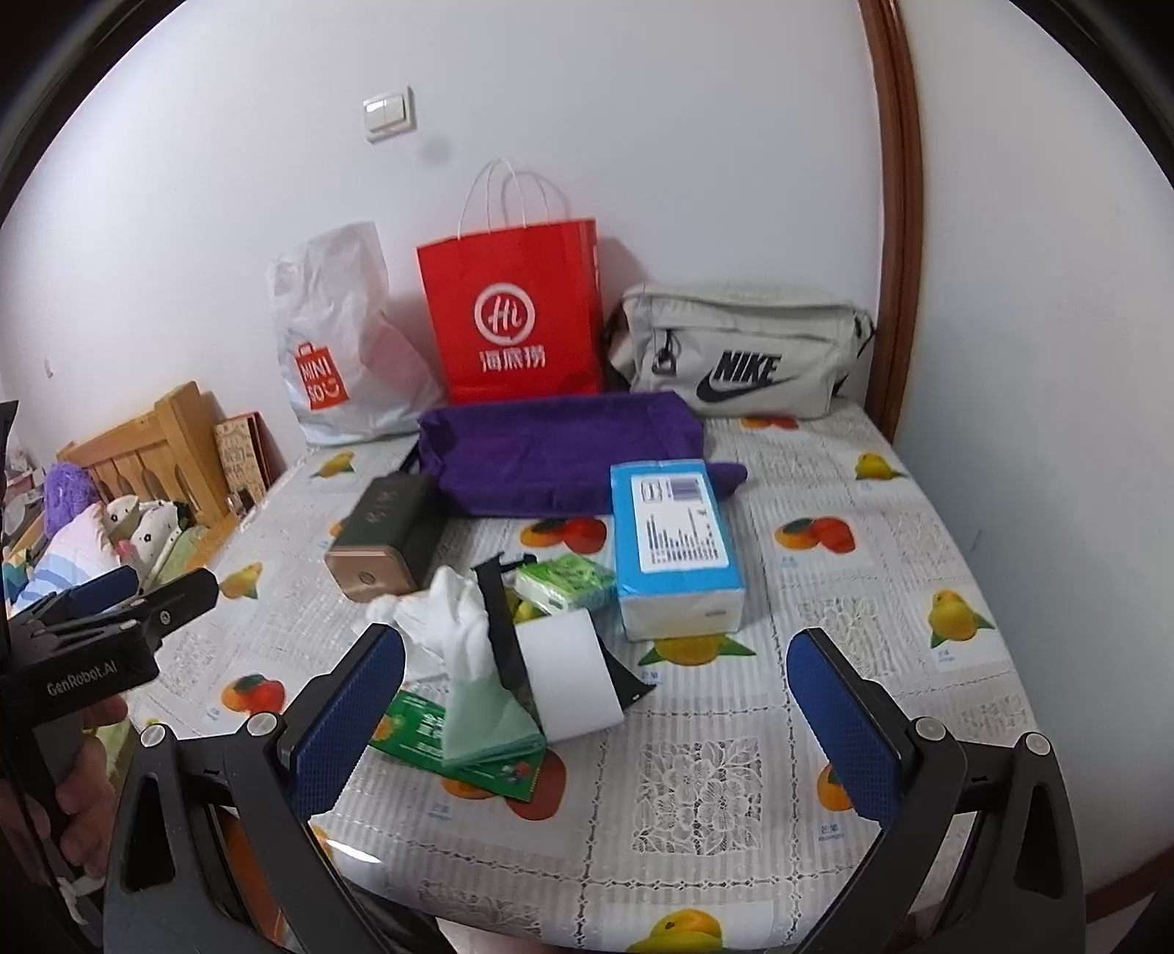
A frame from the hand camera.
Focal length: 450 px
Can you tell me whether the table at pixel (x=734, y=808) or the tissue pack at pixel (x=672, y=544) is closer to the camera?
The table
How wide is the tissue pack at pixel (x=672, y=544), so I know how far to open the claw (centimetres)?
8.9 cm
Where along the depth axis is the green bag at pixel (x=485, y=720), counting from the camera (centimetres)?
26.3 cm
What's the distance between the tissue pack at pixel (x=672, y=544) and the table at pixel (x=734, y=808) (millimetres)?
193 mm
